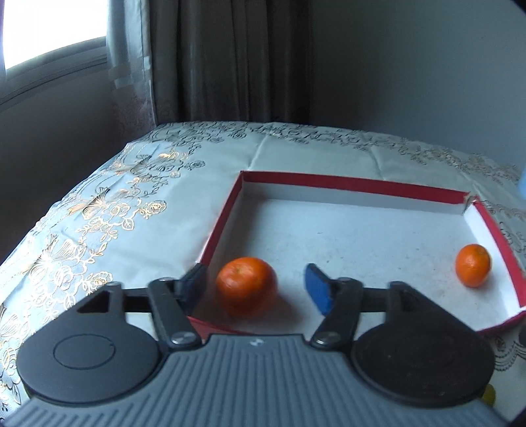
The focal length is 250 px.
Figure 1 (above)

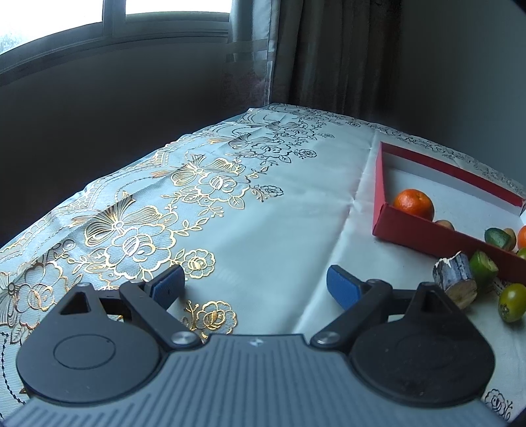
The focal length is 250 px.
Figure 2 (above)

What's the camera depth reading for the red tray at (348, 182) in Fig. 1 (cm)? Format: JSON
{"estimate_cm": 26.7}
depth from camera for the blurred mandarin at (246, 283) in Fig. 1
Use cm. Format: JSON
{"estimate_cm": 15.6}
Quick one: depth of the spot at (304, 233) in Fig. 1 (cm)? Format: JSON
{"estimate_cm": 24.1}
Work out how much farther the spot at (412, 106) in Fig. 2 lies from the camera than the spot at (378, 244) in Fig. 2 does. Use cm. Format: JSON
{"estimate_cm": 81.0}
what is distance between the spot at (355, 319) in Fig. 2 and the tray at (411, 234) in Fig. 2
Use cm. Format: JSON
{"estimate_cm": 15.3}
